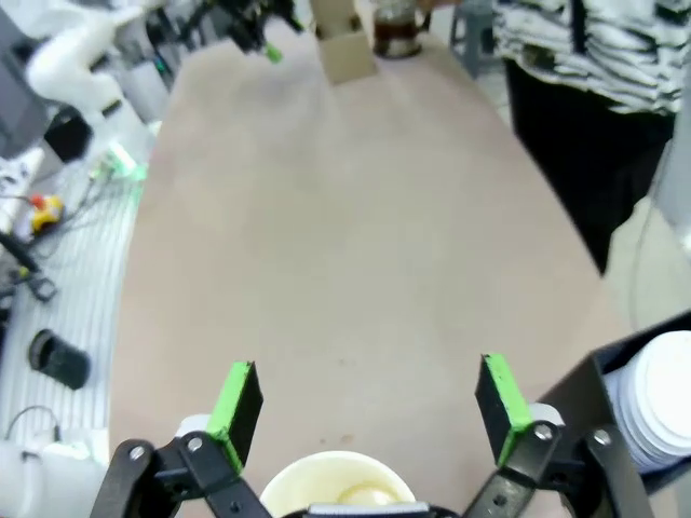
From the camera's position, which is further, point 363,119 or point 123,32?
point 123,32

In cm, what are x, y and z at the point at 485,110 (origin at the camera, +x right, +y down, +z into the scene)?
(22.4, -25.3, 57.1)

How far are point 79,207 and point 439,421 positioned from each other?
93.1 centimetres

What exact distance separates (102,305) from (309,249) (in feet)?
1.60

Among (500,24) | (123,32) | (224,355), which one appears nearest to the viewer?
(224,355)

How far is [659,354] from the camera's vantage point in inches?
7.86

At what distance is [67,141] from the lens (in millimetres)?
1865

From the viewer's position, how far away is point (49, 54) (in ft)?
1.79

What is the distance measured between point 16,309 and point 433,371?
3.117 feet

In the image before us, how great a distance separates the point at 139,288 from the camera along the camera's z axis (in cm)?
49.0

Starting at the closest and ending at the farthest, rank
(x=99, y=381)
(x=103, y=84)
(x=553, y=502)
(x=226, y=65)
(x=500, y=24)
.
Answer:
(x=553, y=502), (x=500, y=24), (x=99, y=381), (x=103, y=84), (x=226, y=65)

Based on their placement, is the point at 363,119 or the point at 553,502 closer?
the point at 553,502

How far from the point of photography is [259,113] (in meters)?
0.66

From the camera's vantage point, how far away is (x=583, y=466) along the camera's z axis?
0.08m

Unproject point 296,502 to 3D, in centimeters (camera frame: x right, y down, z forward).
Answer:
(-2.8, 13.3, 19.4)

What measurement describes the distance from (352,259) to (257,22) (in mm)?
416

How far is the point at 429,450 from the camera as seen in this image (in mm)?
331

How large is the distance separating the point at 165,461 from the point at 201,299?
40.0 cm

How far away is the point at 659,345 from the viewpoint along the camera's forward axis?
20.6 centimetres

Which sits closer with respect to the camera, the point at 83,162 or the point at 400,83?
the point at 400,83

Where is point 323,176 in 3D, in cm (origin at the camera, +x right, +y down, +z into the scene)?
(-3.1, -12.8, 53.9)

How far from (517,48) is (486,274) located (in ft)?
1.09

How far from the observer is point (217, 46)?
88.7 cm
